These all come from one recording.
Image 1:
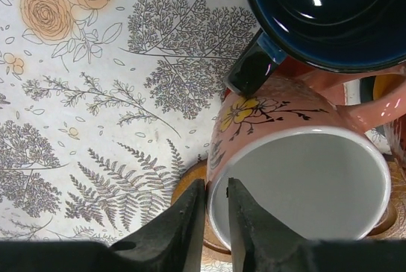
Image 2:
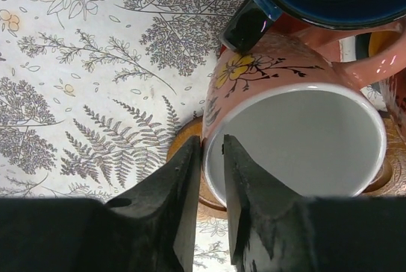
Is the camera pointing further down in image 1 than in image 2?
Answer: no
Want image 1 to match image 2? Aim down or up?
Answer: down
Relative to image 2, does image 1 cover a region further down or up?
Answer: up
